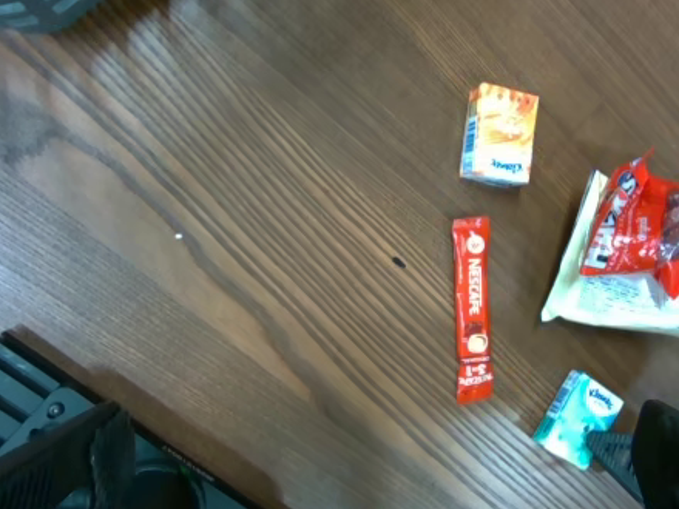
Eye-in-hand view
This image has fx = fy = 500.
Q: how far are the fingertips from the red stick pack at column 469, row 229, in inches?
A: 13.0
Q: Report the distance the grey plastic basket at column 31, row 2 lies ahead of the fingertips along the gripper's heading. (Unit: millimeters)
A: 229
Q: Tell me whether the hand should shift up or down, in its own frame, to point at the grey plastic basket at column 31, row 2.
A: up
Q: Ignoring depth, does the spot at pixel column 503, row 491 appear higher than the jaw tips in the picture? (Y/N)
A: N
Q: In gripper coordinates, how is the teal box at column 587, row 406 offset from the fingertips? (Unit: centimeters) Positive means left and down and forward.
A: (-18.0, 24.5, 26.5)
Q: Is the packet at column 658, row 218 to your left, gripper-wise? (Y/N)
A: N
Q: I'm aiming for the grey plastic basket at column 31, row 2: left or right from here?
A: left
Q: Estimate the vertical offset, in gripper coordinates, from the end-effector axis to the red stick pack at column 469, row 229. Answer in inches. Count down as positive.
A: 3.7
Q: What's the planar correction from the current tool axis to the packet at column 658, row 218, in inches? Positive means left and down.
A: (-8.6, 3.1)
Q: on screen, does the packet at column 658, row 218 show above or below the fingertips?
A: above
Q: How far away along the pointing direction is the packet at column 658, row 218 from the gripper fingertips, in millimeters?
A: 296
